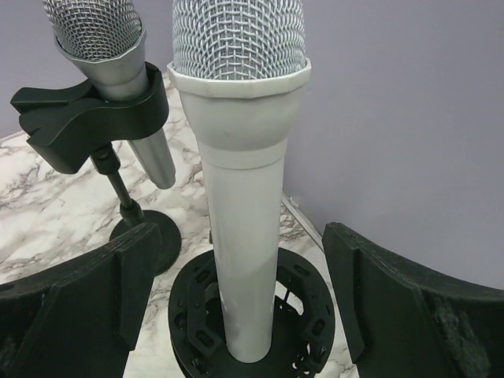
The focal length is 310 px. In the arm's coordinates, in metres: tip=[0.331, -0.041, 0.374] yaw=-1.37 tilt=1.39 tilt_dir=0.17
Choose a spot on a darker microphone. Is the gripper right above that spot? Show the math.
Darker microphone: at (103, 40)
Spot straight below the gripper: (241, 231)
Offset right in the picture: about -0.078 m
Offset up in the picture: about 0.094 m
Picture right, in the arm's axes = (cos(yaw), sin(yaw)) = (cos(-1.37), sin(-1.37)) = (0.199, -0.980)
Picture up, in the arm's axes = (-sin(yaw), cos(yaw)) = (0.980, 0.199)
Move = offset right * picture right + offset up * picture up = -0.078 * (0.199, -0.980) + 0.094 * (0.980, 0.199) = (0.077, 0.095) m
Target = tip + move = (0.331, -0.041) + (0.077, 0.095) = (0.408, 0.054) m
Length of the move = sqrt(0.077^2 + 0.095^2) = 0.122 m
Lined up (within 0.02 m)? 0.122 >= 0.02, so no
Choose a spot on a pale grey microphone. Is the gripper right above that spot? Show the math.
Pale grey microphone: at (240, 181)
Spot straight below the gripper: (241, 231)
Offset right in the picture: about -0.005 m
Offset up in the picture: about 0.006 m
Picture right, in the arm's axes = (cos(yaw), sin(yaw)) = (cos(-1.37), sin(-1.37)) = (0.199, -0.980)
Picture up, in the arm's axes = (-sin(yaw), cos(yaw)) = (0.980, 0.199)
Move = offset right * picture right + offset up * picture up = -0.005 * (0.199, -0.980) + 0.006 * (0.980, 0.199) = (0.005, 0.006) m
Target = tip + move = (0.331, -0.041) + (0.005, 0.006) = (0.336, -0.035) m
Length of the move = sqrt(0.005^2 + 0.006^2) = 0.008 m
Lined up (within 0.02 m)? 0.008 < 0.02, so yes
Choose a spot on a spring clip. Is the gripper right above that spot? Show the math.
Spring clip: at (79, 114)
Spot straight below the gripper: (241, 231)
Offset right in the picture: about -0.105 m
Offset up in the picture: about 0.088 m
Picture right, in the arm's axes = (cos(yaw), sin(yaw)) = (cos(-1.37), sin(-1.37)) = (0.199, -0.980)
Picture up, in the arm's axes = (-sin(yaw), cos(yaw)) = (0.980, 0.199)
Move = offset right * picture right + offset up * picture up = -0.105 * (0.199, -0.980) + 0.088 * (0.980, 0.199) = (0.065, 0.120) m
Target = tip + move = (0.331, -0.041) + (0.065, 0.120) = (0.396, 0.079) m
Length of the move = sqrt(0.065^2 + 0.120^2) = 0.136 m
Lined up (within 0.02 m)? 0.136 >= 0.02, so no
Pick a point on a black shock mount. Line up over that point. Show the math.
Black shock mount: at (303, 316)
Spot straight below the gripper: (241, 231)
Offset right in the picture: about 0.046 m
Offset up in the picture: about -0.029 m
Picture right, in the arm's axes = (cos(yaw), sin(yaw)) = (cos(-1.37), sin(-1.37)) = (0.199, -0.980)
Picture up, in the arm's axes = (-sin(yaw), cos(yaw)) = (0.980, 0.199)
Move = offset right * picture right + offset up * picture up = 0.046 * (0.199, -0.980) + (-0.029) * (0.980, 0.199) = (-0.019, -0.051) m
Target = tip + move = (0.331, -0.041) + (-0.019, -0.051) = (0.312, -0.092) m
Length of the move = sqrt((-0.019)^2 + (-0.051)^2) = 0.054 m
Lined up to begin with (within 0.02 m)? 0.054 >= 0.02, so no
